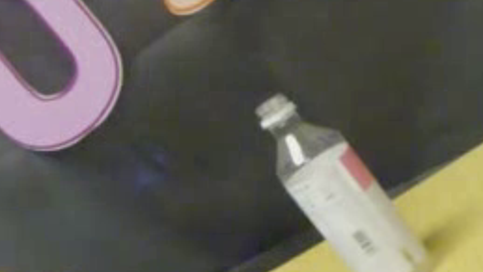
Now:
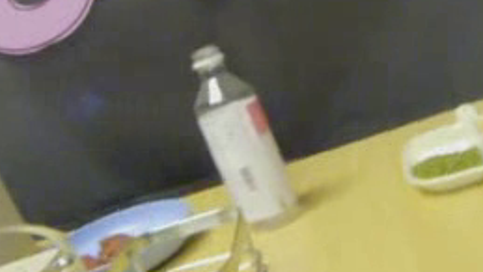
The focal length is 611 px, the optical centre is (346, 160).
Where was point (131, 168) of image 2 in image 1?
[216, 240]
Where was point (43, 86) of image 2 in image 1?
[98, 176]
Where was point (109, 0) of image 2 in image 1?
[140, 67]
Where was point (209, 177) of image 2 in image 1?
[308, 236]
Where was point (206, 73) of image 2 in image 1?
[278, 130]
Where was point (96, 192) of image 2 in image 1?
out of view
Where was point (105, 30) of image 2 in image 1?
[145, 101]
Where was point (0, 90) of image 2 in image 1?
[53, 191]
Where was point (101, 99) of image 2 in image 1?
[166, 171]
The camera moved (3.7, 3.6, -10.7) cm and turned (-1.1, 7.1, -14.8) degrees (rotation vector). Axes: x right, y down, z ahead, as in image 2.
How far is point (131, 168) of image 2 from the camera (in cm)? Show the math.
Same point in image 1: (216, 240)
Lens distortion: too large to triangulate
Depth ≈ 99.0 cm
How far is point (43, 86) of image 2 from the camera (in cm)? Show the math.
Same point in image 1: (98, 176)
Lens distortion: too large to triangulate
Depth ≈ 95.5 cm
